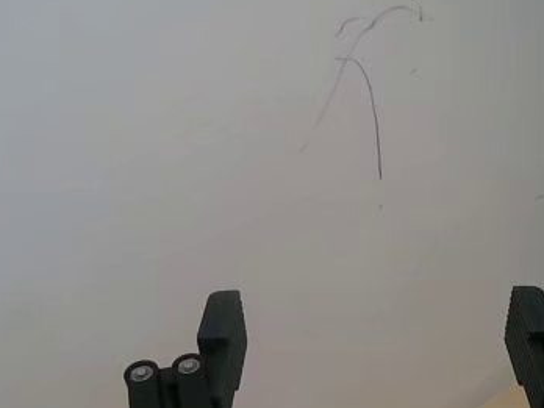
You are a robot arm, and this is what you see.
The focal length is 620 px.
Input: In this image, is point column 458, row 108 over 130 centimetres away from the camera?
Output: No.
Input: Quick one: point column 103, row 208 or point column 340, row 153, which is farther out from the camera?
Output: Point column 340, row 153.
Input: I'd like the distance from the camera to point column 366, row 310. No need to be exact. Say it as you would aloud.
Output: Fifty-six centimetres.
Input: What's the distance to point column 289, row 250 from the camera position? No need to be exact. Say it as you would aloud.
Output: Fifty-one centimetres.
